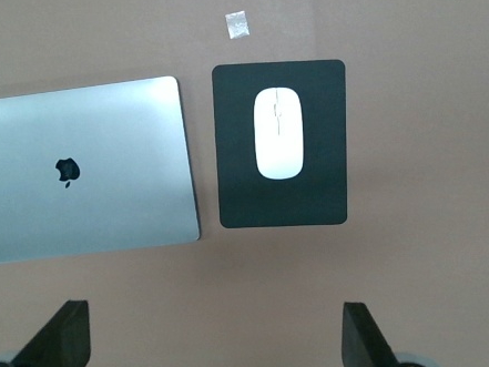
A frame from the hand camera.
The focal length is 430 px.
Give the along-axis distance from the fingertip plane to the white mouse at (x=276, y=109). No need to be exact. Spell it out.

thirty-seven centimetres

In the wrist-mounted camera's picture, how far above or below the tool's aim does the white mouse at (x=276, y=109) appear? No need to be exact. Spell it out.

up: eight centimetres

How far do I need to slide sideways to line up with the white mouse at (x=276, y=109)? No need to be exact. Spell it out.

right: five centimetres

